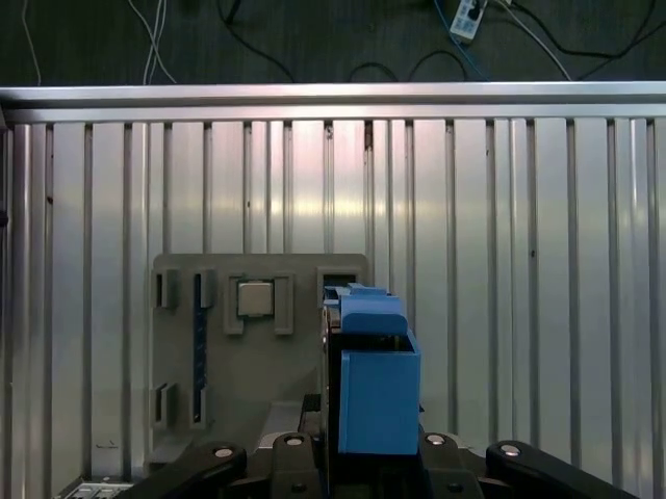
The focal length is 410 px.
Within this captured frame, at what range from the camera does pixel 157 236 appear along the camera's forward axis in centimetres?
40.8

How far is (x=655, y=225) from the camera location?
406mm

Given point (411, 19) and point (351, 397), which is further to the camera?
point (411, 19)

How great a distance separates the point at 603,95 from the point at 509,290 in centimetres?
21.5

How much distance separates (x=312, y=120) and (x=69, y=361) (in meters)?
0.340

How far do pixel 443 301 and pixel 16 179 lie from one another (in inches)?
17.50

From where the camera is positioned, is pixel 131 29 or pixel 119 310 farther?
pixel 131 29

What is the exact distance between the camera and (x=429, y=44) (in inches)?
49.23

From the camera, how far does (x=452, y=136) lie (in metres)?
0.413

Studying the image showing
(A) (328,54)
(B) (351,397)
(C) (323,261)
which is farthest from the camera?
(A) (328,54)

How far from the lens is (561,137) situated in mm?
406

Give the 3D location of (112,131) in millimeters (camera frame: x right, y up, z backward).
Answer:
(-219, 123, -411)

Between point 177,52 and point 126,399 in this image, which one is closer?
point 126,399

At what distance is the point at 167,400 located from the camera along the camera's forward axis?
0.373 m

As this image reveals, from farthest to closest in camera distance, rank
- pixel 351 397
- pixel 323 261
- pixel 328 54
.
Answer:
pixel 328 54 → pixel 323 261 → pixel 351 397

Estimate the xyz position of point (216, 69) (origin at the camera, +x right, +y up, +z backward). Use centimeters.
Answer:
(-34.7, 56.6, -125.2)

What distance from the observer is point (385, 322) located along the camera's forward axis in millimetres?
113

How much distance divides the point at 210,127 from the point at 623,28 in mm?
1448

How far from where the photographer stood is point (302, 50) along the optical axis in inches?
49.22

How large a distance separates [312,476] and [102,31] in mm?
1560

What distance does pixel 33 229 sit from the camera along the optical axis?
1.342 ft

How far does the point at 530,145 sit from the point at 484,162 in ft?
0.167

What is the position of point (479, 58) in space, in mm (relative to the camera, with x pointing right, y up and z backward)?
(454, 599, -1252)
